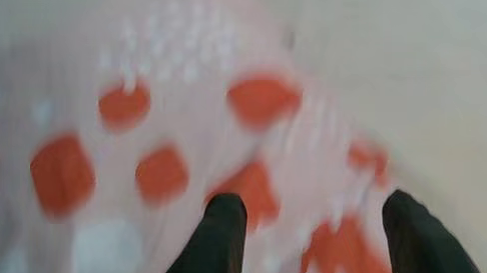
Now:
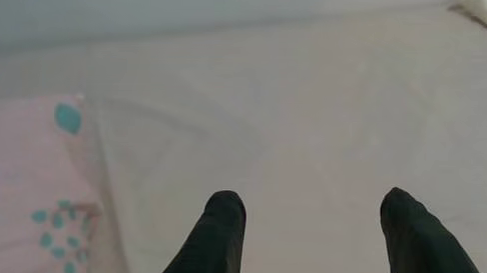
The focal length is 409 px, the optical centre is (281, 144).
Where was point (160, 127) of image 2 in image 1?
out of view
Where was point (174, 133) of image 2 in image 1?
out of view
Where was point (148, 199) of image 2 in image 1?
[308, 45]
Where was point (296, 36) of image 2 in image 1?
out of view
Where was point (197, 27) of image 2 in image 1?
out of view
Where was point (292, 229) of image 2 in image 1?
[451, 40]
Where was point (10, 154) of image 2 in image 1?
[217, 2]
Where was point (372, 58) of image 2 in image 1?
out of view
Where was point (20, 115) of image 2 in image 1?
out of view
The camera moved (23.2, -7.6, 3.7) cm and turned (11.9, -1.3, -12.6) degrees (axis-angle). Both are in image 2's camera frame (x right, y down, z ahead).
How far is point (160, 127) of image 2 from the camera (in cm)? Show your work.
In image 1: out of view, so can't triangulate
Depth by eye ≈ 61.9 cm
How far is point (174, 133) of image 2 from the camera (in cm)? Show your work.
In image 1: out of view, so can't triangulate
Depth by eye ≈ 61.1 cm
